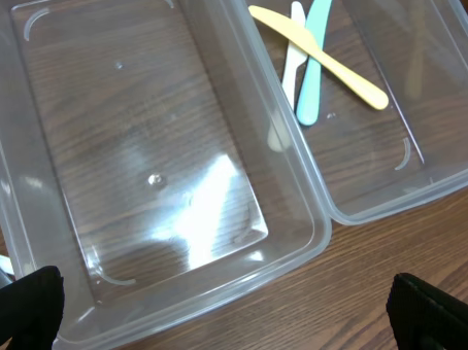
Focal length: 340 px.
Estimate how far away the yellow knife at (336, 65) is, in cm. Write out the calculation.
Physical size ≈ 16.9 cm
Edges: (257, 6), (387, 104)
Size in the image = sqrt((387 - 257)^2 + (104 - 6)^2) = 163 px
Depth = focal length * physical size / size in the image = 340 * 16.9 / 163 = 35.3 cm
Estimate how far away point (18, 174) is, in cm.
21.0
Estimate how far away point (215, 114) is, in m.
0.327
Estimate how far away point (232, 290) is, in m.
0.198
